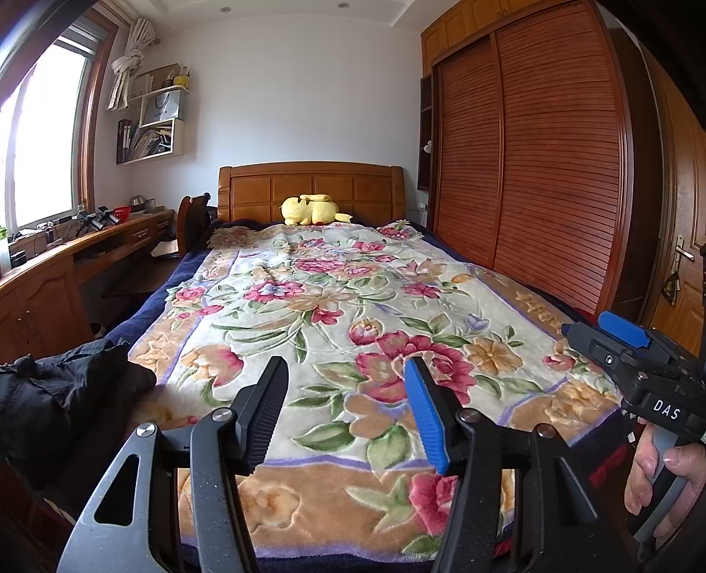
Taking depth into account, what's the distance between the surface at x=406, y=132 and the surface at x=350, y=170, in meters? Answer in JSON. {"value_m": 0.6}
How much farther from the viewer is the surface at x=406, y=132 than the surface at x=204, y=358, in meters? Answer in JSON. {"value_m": 1.3}
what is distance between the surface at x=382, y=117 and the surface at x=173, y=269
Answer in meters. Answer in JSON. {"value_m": 1.8}
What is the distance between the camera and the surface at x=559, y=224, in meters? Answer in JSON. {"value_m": 0.7}
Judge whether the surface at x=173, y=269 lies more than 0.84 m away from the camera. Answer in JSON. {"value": true}
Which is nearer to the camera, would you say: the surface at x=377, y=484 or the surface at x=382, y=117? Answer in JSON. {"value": "surface at x=377, y=484"}
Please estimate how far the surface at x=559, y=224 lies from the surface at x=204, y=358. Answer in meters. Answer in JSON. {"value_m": 1.2}
